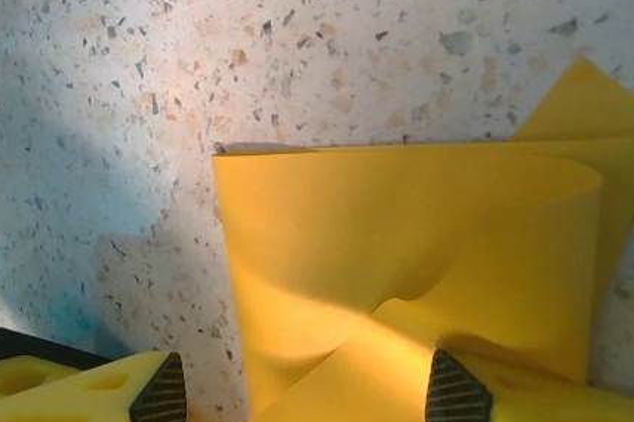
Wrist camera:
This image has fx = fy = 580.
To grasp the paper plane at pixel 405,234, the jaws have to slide right.
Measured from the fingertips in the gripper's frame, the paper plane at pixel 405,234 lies 0.014 m to the right, 0.023 m up and 0.008 m forward.
